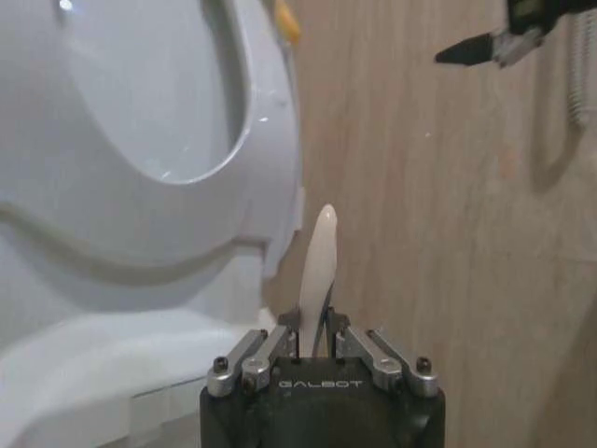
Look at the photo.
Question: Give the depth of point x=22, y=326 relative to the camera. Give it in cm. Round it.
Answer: 24

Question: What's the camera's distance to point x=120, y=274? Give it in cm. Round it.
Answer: 30

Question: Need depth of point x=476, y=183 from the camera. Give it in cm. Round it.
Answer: 58

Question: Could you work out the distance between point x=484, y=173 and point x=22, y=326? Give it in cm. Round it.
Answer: 68

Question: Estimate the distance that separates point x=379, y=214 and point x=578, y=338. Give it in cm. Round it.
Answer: 38

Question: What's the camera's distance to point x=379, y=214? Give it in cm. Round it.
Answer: 70

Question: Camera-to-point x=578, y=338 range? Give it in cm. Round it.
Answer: 47

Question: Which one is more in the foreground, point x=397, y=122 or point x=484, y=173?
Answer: point x=484, y=173

